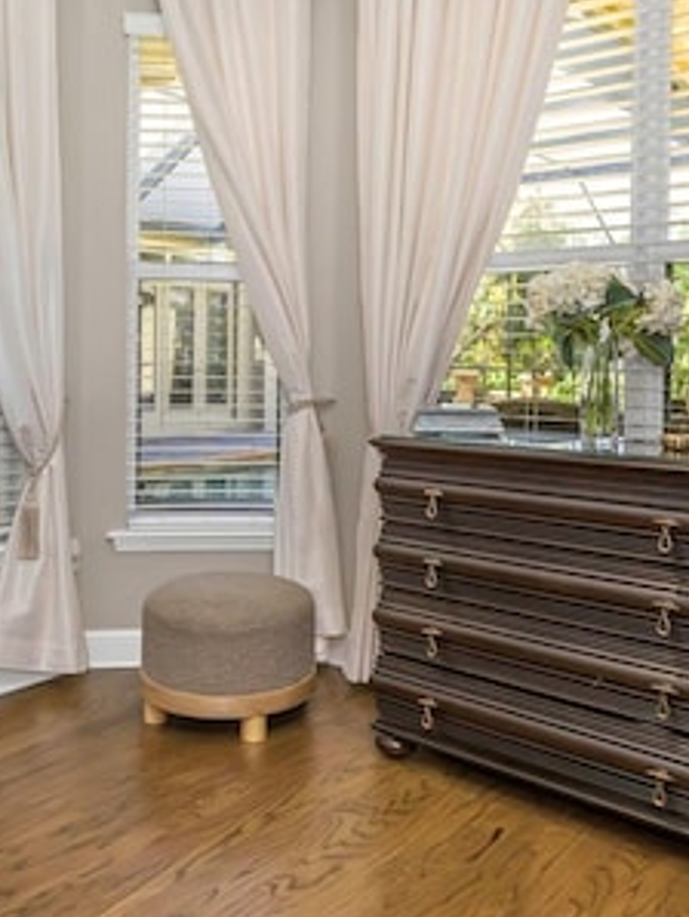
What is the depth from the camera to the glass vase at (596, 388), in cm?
255.3
